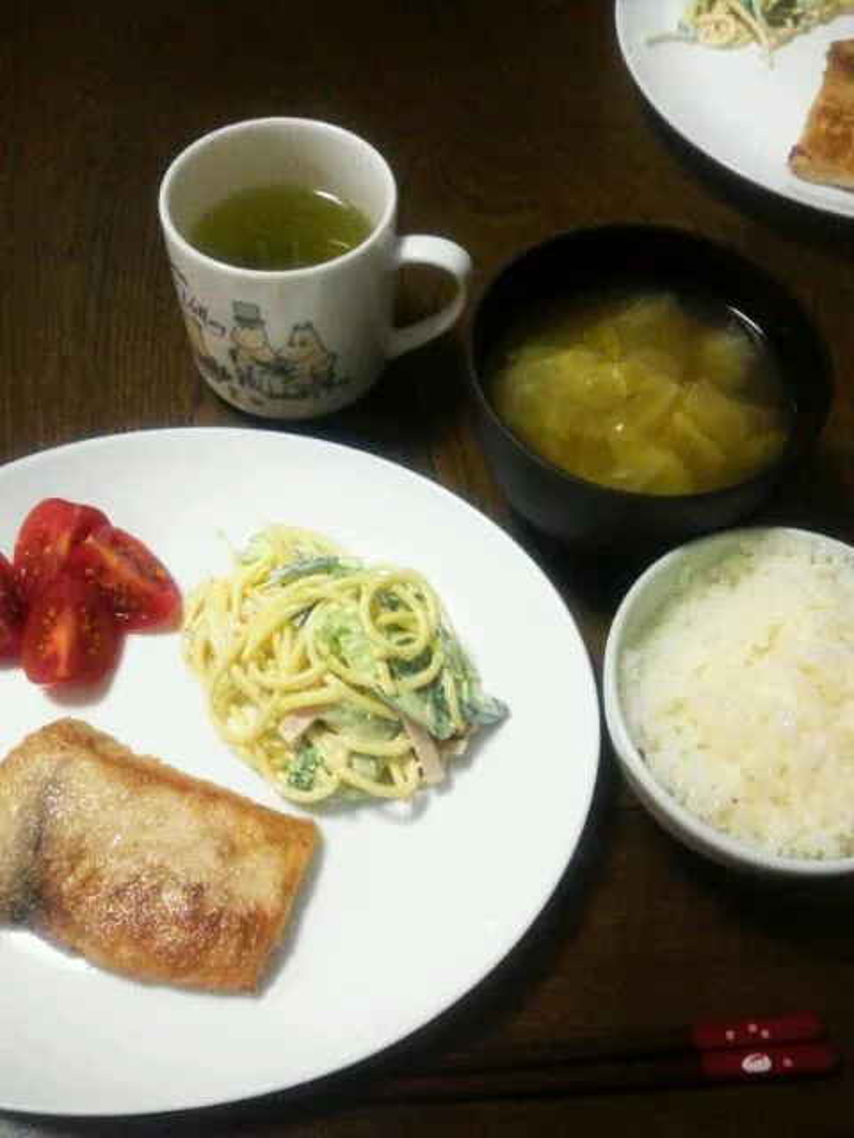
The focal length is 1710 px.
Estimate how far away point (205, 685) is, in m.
0.55
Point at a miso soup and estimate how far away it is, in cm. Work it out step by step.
Location: (644, 392)
Edges: (488, 367), (790, 416)
Apparent span = √((790 - 488)² + (416 - 367)²) = 306 px
Real span ≈ 10.3 cm
Distance = focal length × real span / apparent span = 1710 × 10.3 / 306 = 57.6 cm
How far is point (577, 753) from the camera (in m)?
0.53
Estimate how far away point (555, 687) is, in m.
0.55
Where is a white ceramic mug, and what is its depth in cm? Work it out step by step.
Location: (298, 306)
Edges: (244, 125), (340, 406)
Apparent span = √((340 - 244)² + (406 - 125)²) = 297 px
Real span ≈ 10.3 cm
Distance = focal length × real span / apparent span = 1710 × 10.3 / 297 = 59.3 cm
